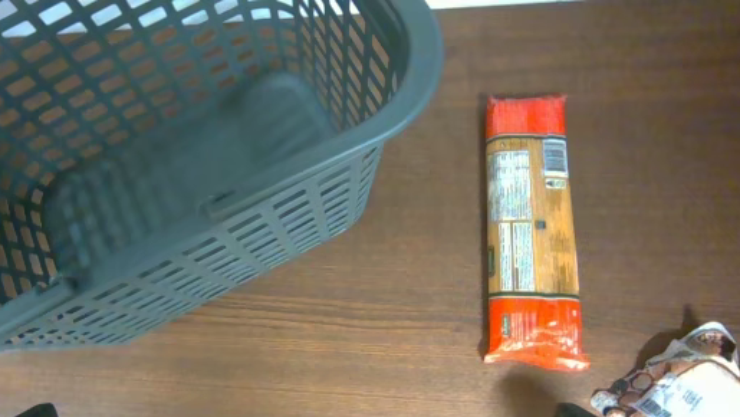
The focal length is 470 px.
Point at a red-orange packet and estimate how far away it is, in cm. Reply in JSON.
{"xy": [533, 286], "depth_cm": 47.6}
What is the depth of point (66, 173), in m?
0.568
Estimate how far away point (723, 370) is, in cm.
42.4
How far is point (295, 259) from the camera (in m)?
0.545
